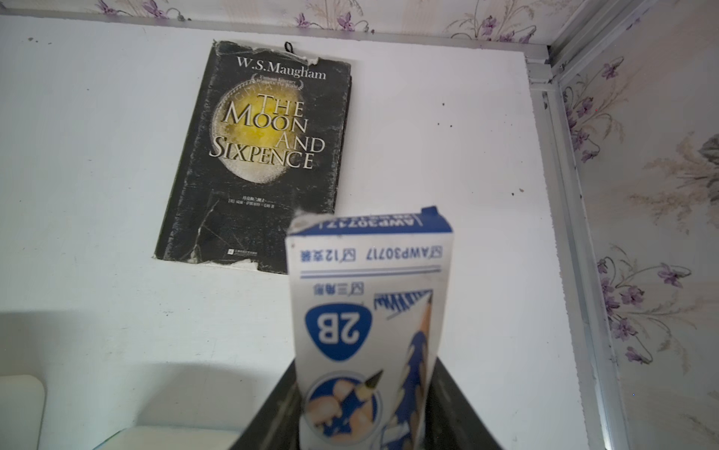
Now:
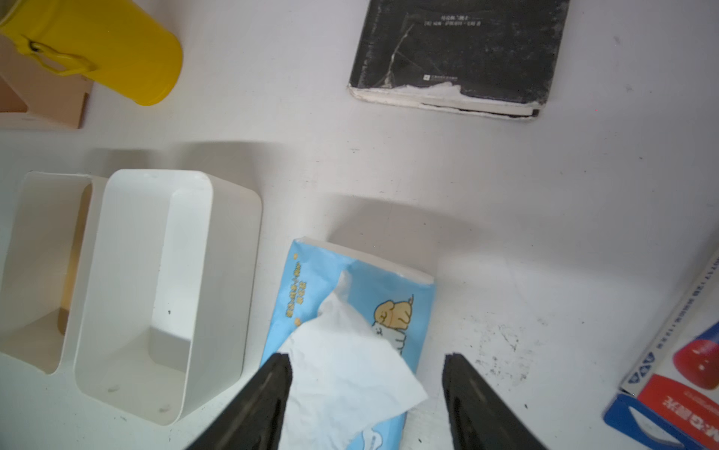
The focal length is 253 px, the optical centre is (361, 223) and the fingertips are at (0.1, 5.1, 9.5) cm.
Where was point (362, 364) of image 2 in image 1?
out of view
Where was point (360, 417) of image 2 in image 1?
out of view
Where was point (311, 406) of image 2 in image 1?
out of view
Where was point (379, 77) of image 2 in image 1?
[185, 250]
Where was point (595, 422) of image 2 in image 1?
out of view
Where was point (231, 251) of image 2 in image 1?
out of view
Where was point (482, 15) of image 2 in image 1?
[275, 200]
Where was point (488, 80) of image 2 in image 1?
[281, 256]
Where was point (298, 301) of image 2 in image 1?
out of view
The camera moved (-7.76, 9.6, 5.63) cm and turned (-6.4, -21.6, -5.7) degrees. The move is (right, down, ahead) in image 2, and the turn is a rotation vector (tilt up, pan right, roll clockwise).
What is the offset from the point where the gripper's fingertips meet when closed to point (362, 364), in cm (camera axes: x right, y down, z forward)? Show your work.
Match in image 1: out of view, so can't triangulate
Depth ~ 14.1 cm
Right of the camera ~ 0.0 cm
Down from the camera ~ 7.4 cm
Offset = (right, down, depth) - fingertips = (0.0, 7.4, 14.1) - (0.1, 5.1, 9.5) = (-0.1, 2.3, 4.6) cm
Between the fingers? no
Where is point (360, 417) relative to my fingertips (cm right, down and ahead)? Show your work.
Match in image 1: out of view, so can't triangulate
Depth ~ 14.5 cm
Right of the camera ~ -0.1 cm
Down from the camera ~ 10.4 cm
Offset = (right, down, depth) - fingertips = (-0.1, 10.4, 14.5) - (0.1, 5.1, 9.5) = (-0.2, 5.3, 5.0) cm
Between the fingers? no
